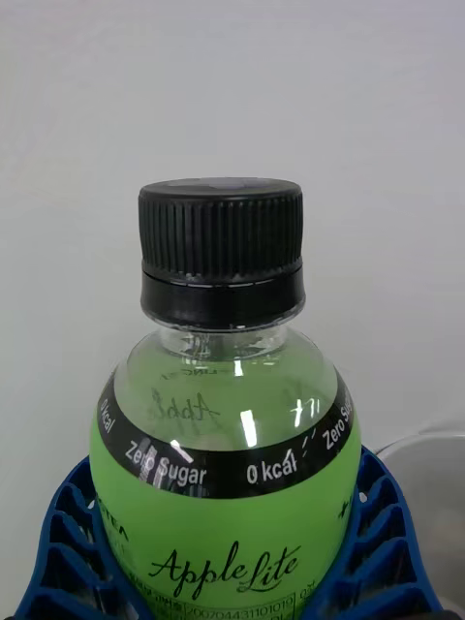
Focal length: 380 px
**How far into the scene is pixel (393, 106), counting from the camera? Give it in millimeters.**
Maybe 246 millimeters.

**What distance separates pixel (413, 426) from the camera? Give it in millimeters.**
314 millimeters from the camera.

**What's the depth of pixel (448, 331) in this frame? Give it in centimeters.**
Close to 28.4 centimeters.

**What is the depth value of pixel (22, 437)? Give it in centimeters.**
Close to 24.5 centimeters.

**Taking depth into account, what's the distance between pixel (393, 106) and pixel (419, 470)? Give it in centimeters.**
28.4 centimeters or so.

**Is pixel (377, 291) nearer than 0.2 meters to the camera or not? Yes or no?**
no

